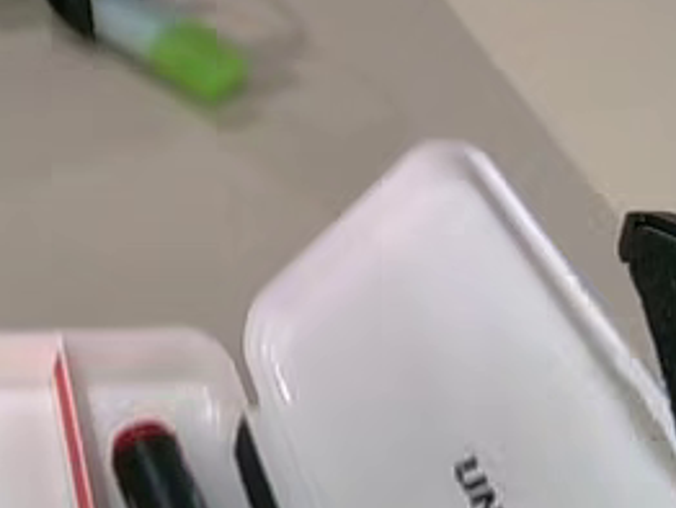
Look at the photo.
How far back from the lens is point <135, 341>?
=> 28.5 centimetres.
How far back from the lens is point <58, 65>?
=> 41.1 centimetres.
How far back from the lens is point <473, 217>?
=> 25.3 centimetres.
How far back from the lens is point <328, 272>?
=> 27.8 centimetres.
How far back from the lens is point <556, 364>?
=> 22.6 centimetres.
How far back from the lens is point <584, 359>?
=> 22.1 centimetres.
